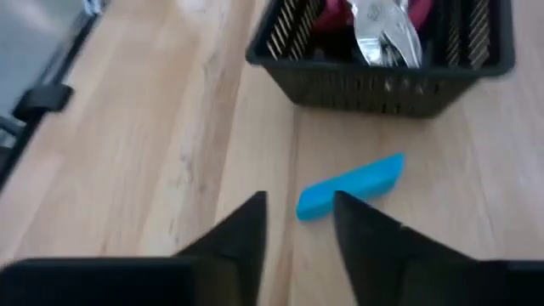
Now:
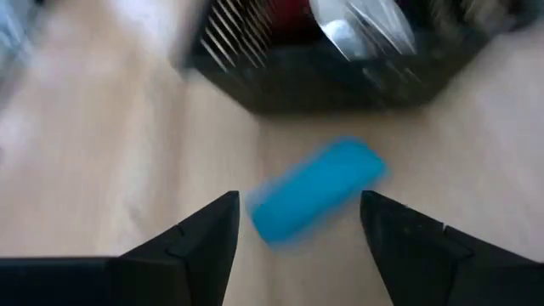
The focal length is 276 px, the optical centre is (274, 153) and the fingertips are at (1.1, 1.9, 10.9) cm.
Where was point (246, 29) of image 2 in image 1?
[296, 33]
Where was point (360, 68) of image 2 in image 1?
[384, 83]
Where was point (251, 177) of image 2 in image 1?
[285, 156]
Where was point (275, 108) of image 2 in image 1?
[313, 102]
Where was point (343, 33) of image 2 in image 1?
[371, 50]
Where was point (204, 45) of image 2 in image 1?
[268, 45]
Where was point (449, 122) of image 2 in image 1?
[446, 134]
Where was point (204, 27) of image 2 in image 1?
[270, 31]
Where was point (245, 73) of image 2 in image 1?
[297, 73]
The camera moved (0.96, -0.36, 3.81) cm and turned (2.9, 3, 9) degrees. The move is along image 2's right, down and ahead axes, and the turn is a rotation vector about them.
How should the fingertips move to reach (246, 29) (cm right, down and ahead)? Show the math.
Same point in image 1: (296, 33)
Lens distortion: small
Without the rotation = (296, 33) rotated by (-2.9, -3, -9) degrees = (264, 49)
Parallax in y = 49 - 29 = 20 px
Pixels from centre = 49 - 153 = -104 px
Depth = (focal length * move down - pixels from centre * move ahead) / parallax = (276 * (-0.36) - (-104) * 3.81) / 20 = (-99.36 - (-396.24)) / 20 = 296.88 / 20 = 14.8 cm
Right of the camera = (x - centre x) * depth / focal length = (246 - 274) * 14.8 / 276 = -1.5 cm
Down from the camera = (y - centre y) * depth / focal length = (29 - 153) * 14.8 / 276 = -6.6 cm
From the fingertips = (right, down, depth) - fingertips = (-1.5, -6.6, 14.8) - (1.1, 1.9, 10.9) = (-2.6, -8.5, 3.9) cm
Between the fingers? no
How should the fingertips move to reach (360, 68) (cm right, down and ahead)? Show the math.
Same point in image 1: (384, 83)
Lens distortion: small
Without the rotation = (384, 83) rotated by (-2.9, -3, -9) degrees = (356, 84)
Parallax in y = 84 - 68 = 16 px
Pixels from centre = 84 - 153 = -69 px
Depth = (focal length * move down - pixels from centre * move ahead) / parallax = (276 * (-0.36) - (-69) * 3.81) / 16 = (-99.36 - (-262.89)) / 16 = 163.53 / 16 = 10.2 cm
Right of the camera = (x - centre x) * depth / focal length = (360 - 274) * 10.2 / 276 = 3.2 cm
Down from the camera = (y - centre y) * depth / focal length = (68 - 153) * 10.2 / 276 = -3.1 cm
From the fingertips = (right, down, depth) - fingertips = (3.2, -3.1, 10.2) - (1.1, 1.9, 10.9) = (2.1, -5.0, -0.7) cm
Between the fingers? no
